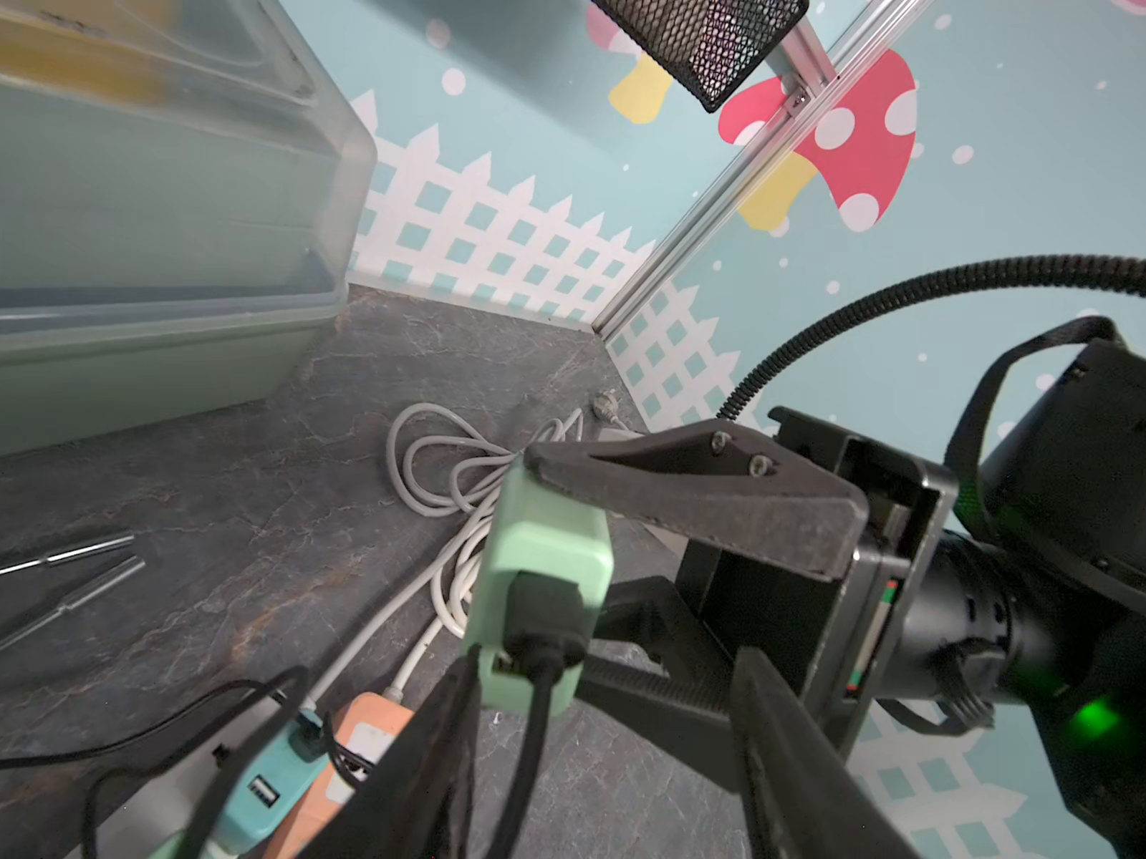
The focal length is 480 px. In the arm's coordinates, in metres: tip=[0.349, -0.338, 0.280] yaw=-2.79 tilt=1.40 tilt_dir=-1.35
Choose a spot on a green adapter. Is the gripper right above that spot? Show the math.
Green adapter: at (536, 550)
Going straight down, the gripper lands: below the image
Gap right in the image: about -0.021 m
Gap up in the image: about 0.019 m
Image right, in the arm's axes = (cos(yaw), sin(yaw)) = (cos(-2.79), sin(-2.79)) = (-0.939, -0.344)
Image up, in the arm's axes = (-sin(yaw), cos(yaw)) = (0.344, -0.939)
Move = gap right * image right + gap up * image up = -0.021 * (-0.939, -0.344) + 0.019 * (0.344, -0.939) = (0.026, -0.011) m
New position = tip + move = (0.349, -0.338) + (0.026, -0.011) = (0.375, -0.349) m
Distance to move = sqrt(0.026^2 + (-0.011)^2) = 0.028 m
Lined up (within 0.02 m)? 0.028 >= 0.02, so no
